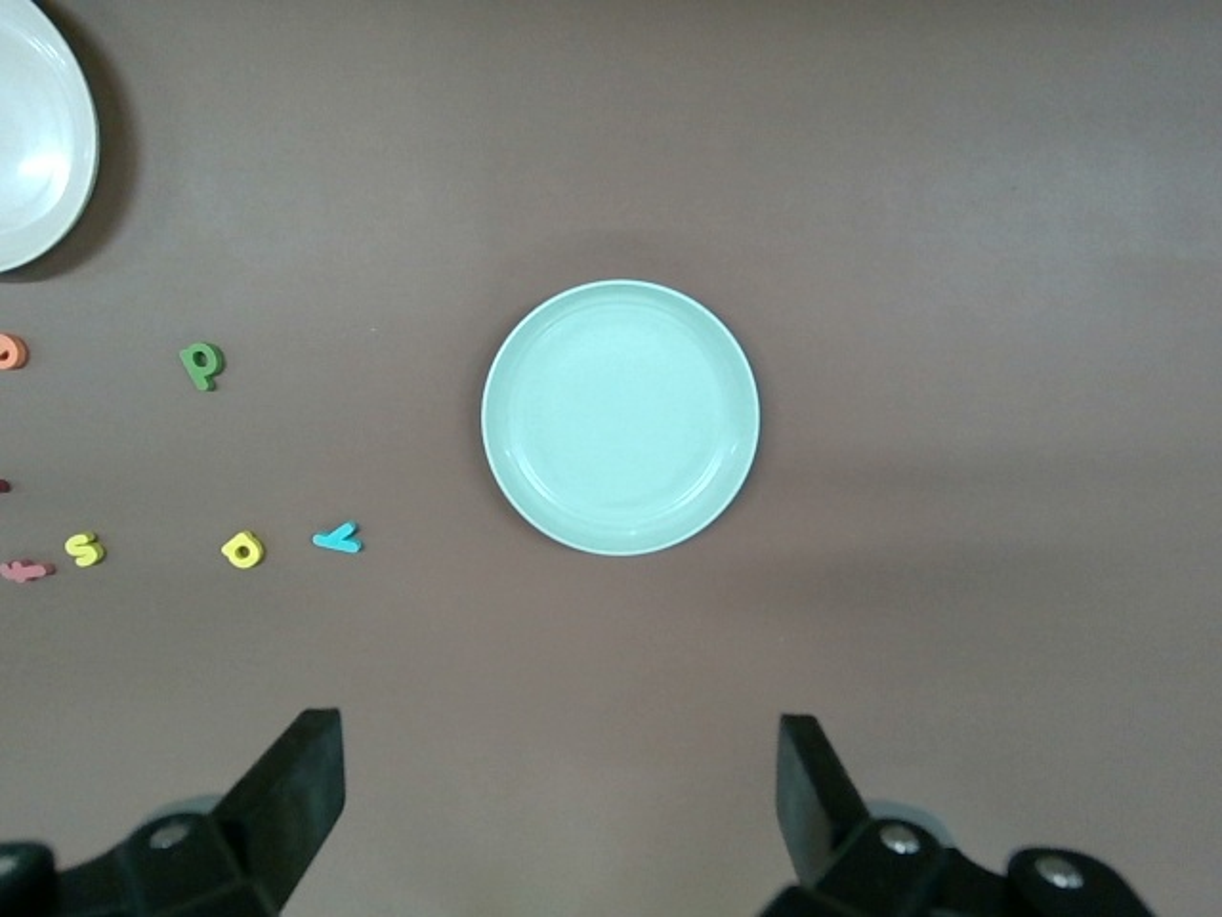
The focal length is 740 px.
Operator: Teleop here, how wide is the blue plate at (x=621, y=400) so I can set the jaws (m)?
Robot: 0.199 m.
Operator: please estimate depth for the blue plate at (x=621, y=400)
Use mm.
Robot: 548 mm.
